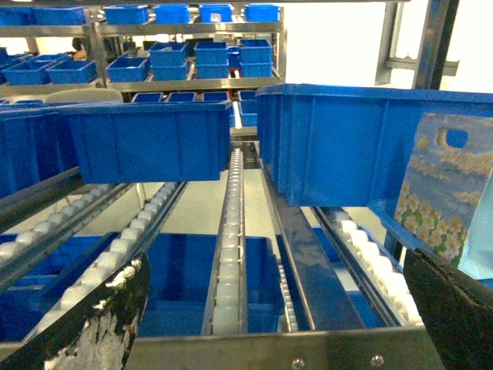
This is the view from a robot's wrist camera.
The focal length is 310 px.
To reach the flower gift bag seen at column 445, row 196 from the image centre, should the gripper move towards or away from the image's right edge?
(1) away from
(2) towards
(2)

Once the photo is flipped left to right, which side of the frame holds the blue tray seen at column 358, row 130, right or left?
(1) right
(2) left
(2)

